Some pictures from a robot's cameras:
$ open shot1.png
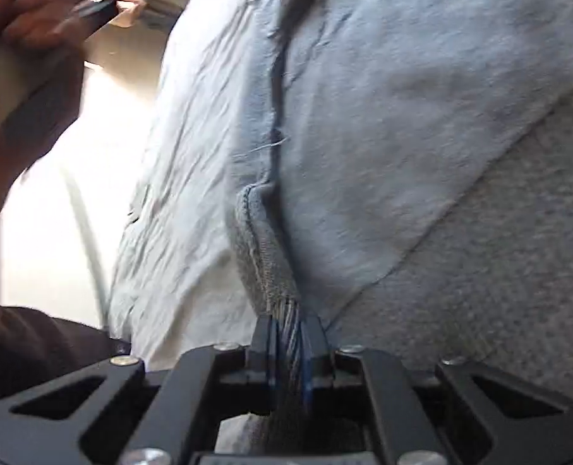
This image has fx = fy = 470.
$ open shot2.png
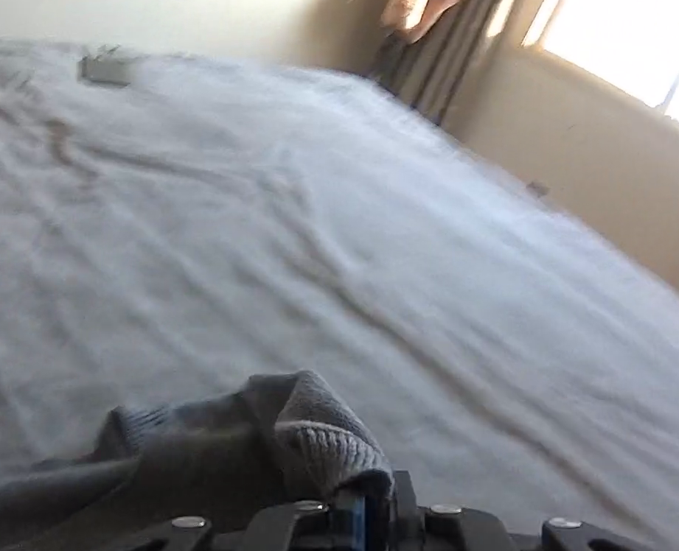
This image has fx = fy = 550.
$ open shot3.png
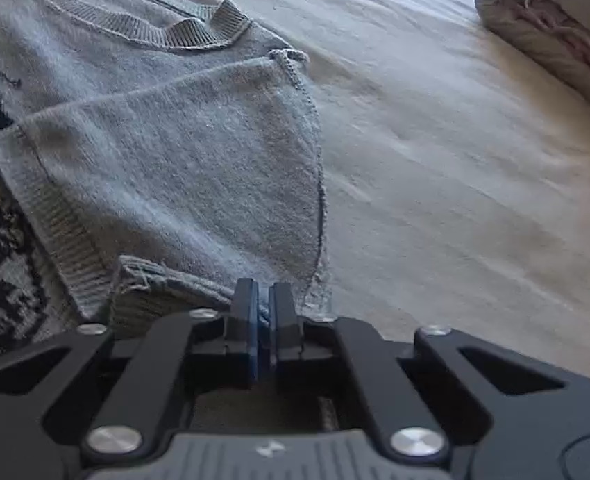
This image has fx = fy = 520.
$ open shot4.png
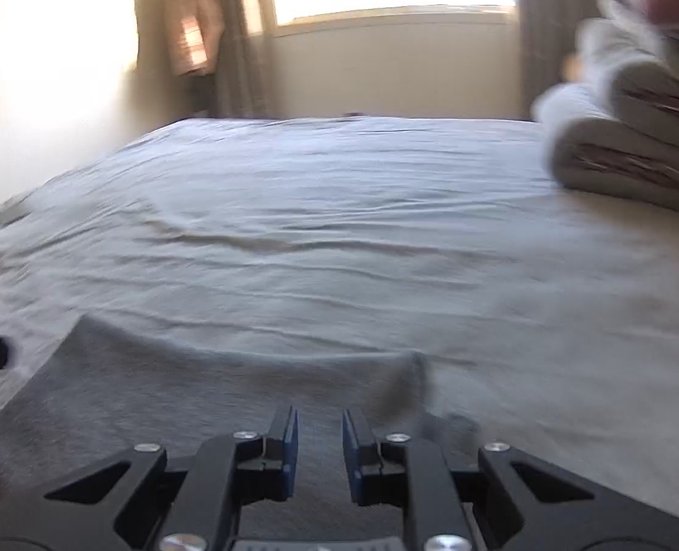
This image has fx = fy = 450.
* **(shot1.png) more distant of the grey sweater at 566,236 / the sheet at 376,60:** The sheet
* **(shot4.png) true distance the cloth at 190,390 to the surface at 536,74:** 91.6 in
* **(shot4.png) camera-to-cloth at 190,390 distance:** 10.5 in
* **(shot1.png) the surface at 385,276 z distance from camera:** 6.7 in
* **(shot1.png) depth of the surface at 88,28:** 9.5 in
